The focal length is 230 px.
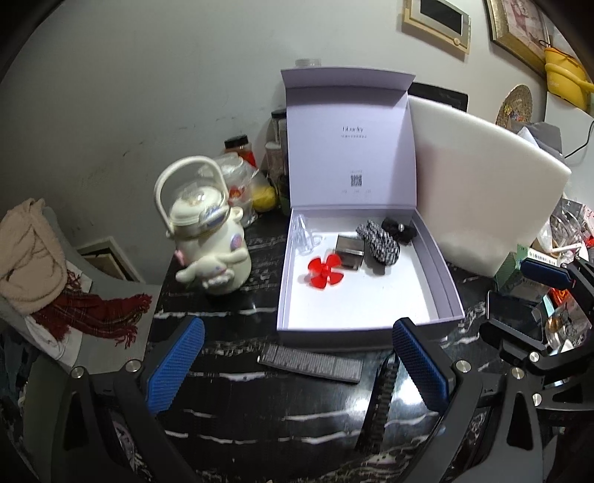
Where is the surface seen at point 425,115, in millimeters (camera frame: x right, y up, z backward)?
(213, 223, -281)

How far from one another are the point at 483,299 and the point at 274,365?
0.340 meters

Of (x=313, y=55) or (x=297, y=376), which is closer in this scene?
(x=297, y=376)

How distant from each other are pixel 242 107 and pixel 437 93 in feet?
1.441

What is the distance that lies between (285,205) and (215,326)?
264 millimetres

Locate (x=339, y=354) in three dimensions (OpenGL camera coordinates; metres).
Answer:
(0.054, -0.127, -0.258)

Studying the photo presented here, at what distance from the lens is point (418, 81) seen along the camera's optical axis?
0.420m

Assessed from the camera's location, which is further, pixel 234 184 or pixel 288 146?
pixel 234 184

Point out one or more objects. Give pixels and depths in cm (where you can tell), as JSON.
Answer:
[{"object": "black marble tabletop", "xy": [230, 416], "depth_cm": 20.7}, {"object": "lavender box", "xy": [446, 286], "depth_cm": 26.0}, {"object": "grey comb-like strip", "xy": [310, 362], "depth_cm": 23.6}, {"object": "black comb", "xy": [381, 401]}, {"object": "red propeller", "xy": [323, 271], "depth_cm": 32.3}]

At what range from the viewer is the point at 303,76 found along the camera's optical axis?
297 mm

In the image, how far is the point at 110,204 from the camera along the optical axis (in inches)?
22.81

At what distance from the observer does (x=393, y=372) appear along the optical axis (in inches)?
8.62

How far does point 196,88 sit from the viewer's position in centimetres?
41.2

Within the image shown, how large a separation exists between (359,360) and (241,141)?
0.501 metres

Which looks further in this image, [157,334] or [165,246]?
[165,246]

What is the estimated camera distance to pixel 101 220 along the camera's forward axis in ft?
2.000

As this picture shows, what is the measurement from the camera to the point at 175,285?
362 millimetres

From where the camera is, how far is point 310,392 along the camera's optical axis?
0.226m
